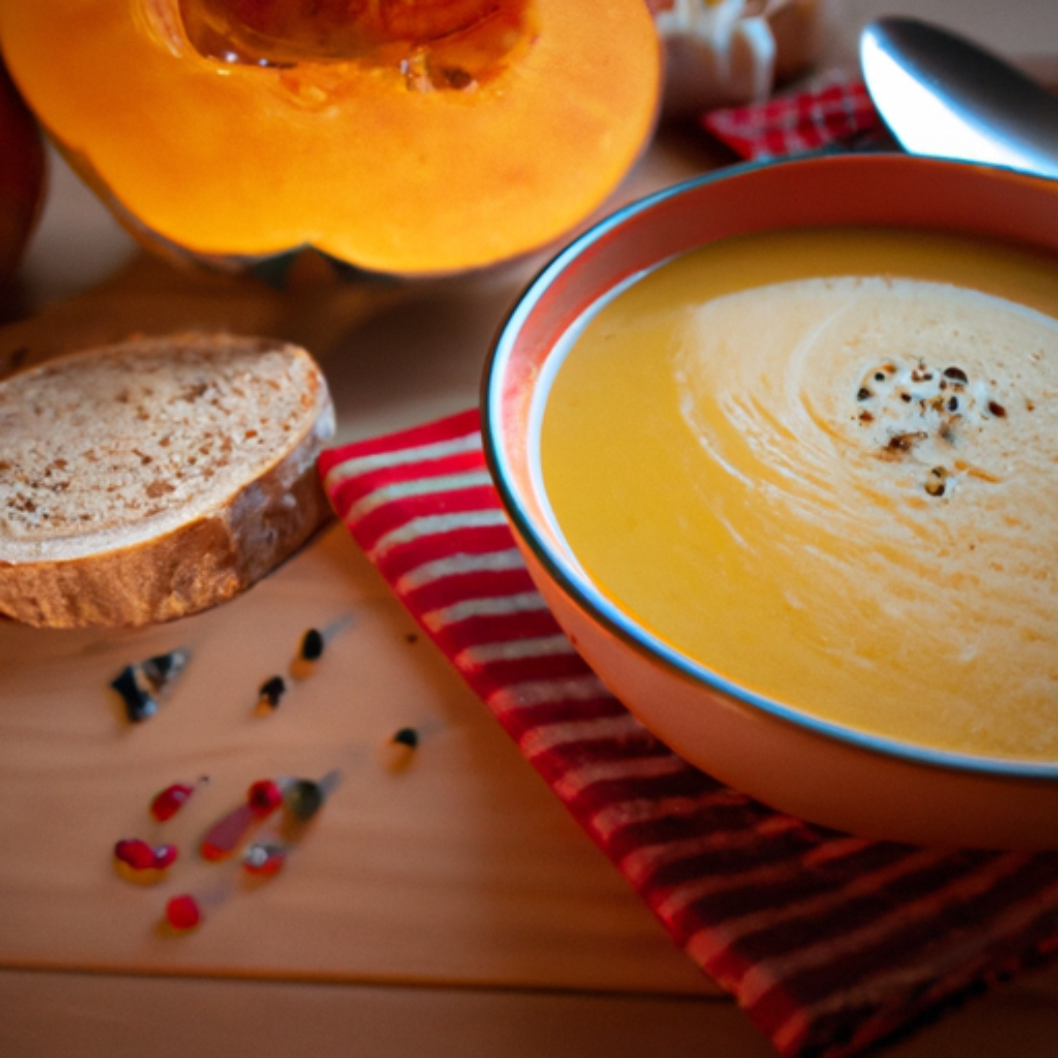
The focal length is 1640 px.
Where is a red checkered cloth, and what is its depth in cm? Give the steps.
Location: (800, 120)
Endpoints: (707, 131), (877, 112)
Apparent span = sqrt((877 - 707)^2 + (131 - 112)^2) = 171 px
Real span ≈ 6.5 cm
Depth = focal length * real span / apparent span = 1640 * 6.5 / 171 = 62.3 cm
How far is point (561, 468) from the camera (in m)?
0.45
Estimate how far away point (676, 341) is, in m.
0.48
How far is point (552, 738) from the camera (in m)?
0.44
